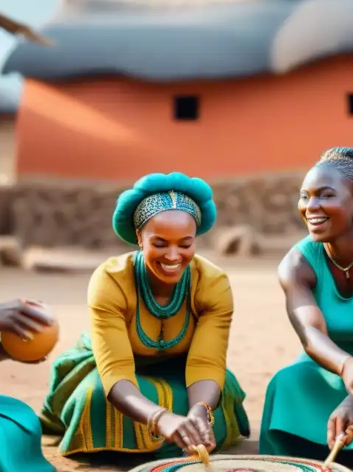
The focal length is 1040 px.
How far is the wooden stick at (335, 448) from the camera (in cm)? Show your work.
Opposite edges: (345, 433), (324, 466)
Actual size ~ 14.8 cm
Size in the image = sqrt((345 - 324)**2 + (466 - 433)**2) = 39 px
Depth = focal length * actual size / size in the image = 1040 * 14.8 / 39 = 394.7 cm
